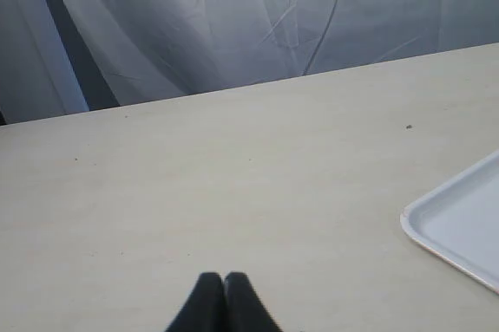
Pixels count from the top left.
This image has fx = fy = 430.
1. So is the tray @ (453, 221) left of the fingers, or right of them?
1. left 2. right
2
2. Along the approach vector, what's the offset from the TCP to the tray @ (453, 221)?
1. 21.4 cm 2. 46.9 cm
1
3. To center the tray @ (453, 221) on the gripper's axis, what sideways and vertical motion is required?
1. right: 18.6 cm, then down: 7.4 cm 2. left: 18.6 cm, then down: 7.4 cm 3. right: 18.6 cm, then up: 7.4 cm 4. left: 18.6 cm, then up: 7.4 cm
1
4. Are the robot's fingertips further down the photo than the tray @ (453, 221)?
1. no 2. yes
2
